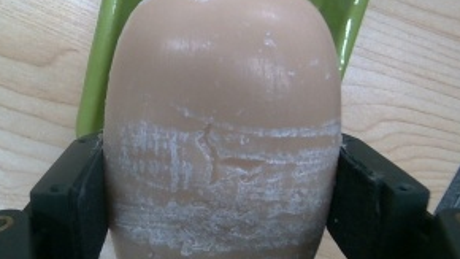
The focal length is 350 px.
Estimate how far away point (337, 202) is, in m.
0.086
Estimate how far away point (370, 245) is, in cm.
7.3
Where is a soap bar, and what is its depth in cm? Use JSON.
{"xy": [222, 153], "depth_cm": 6.9}
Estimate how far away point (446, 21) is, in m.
0.160
